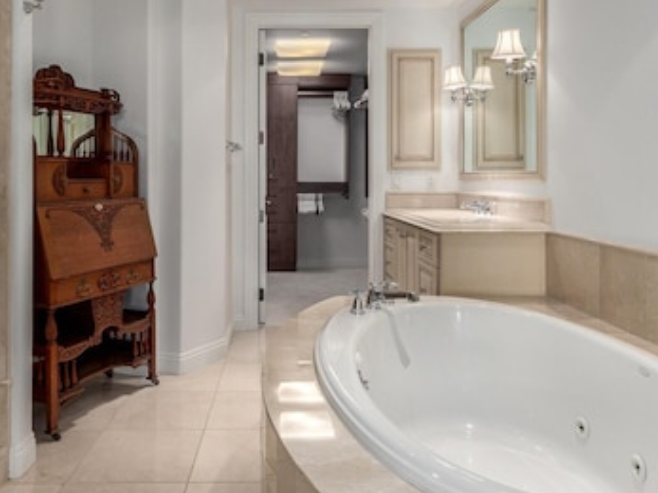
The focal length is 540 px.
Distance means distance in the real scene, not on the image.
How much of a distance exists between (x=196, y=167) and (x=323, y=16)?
1.50 meters

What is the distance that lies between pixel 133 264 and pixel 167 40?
1224mm

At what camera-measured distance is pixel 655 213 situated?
1.84 meters

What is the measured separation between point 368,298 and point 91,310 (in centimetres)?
125

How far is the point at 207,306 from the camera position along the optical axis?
10.1 feet

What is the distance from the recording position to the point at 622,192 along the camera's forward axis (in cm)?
200

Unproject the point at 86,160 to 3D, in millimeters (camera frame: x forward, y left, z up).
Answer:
(2441, 1170, 417)

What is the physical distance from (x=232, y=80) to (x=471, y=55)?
5.16ft

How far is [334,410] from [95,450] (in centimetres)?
136

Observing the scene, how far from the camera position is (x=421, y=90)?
3667mm

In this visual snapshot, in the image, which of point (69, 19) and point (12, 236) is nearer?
point (12, 236)

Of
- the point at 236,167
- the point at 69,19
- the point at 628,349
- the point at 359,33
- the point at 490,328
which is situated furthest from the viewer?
the point at 359,33

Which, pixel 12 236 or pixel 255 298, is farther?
pixel 255 298

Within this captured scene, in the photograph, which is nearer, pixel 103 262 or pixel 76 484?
pixel 76 484

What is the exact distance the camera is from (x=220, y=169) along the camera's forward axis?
10.1ft

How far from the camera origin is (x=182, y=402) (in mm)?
2572

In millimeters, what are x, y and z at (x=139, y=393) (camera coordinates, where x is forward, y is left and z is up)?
(2670, 952, -719)

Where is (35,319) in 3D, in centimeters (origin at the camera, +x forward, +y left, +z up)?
(229, 130, -32)

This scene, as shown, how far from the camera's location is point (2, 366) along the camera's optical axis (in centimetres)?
187

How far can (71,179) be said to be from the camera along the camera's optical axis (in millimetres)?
2388

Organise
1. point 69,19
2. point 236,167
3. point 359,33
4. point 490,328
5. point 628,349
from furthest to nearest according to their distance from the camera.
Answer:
1. point 359,33
2. point 236,167
3. point 69,19
4. point 490,328
5. point 628,349

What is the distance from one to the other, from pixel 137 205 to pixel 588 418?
2.06 metres

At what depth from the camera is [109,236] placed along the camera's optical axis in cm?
237
